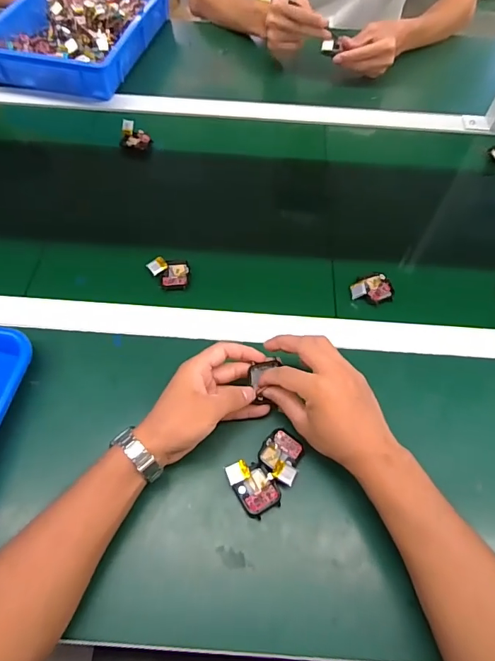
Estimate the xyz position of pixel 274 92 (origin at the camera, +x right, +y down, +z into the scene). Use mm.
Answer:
(53, -479, 877)

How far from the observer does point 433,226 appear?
0.938 m

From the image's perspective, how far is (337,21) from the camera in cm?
94.6

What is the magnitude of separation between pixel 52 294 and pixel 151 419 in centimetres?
23.7

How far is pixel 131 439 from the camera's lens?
37.5 centimetres

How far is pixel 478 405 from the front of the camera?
472 mm

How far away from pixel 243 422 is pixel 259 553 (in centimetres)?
12.4

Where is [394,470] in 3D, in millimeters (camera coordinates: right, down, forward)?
(124, 119, 356)

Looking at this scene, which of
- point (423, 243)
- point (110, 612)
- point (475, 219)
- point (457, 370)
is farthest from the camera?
point (423, 243)

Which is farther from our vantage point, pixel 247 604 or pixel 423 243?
pixel 423 243

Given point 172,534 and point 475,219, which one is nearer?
point 172,534

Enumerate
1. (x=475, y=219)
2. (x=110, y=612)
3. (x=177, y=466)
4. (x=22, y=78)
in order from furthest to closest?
(x=475, y=219)
(x=22, y=78)
(x=177, y=466)
(x=110, y=612)

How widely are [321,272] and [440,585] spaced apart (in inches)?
16.64

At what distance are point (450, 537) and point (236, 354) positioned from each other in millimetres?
239

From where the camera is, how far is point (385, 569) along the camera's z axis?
36.9cm

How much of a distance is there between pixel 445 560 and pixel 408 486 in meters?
0.059

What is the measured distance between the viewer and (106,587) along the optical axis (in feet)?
1.172

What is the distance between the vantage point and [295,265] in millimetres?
638

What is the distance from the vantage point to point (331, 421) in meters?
0.371

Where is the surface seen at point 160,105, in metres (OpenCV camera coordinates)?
(-0.156, -0.401, 0.775)

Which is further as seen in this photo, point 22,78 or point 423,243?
point 423,243

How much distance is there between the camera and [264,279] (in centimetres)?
63.4

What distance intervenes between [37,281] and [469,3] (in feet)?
3.071
